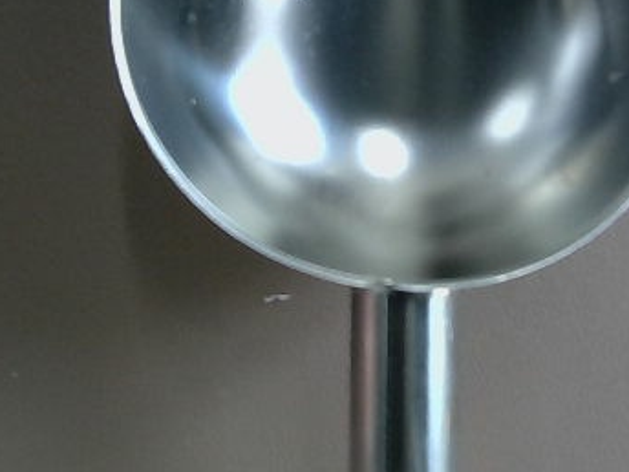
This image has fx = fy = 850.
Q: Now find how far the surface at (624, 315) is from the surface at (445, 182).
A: 7.9cm
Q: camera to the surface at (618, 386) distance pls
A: 19.5cm
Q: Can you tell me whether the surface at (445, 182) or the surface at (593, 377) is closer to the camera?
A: The surface at (445, 182)
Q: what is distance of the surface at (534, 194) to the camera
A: 13.7cm
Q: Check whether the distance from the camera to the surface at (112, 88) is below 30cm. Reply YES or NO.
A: YES
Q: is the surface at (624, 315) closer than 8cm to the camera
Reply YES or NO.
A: NO
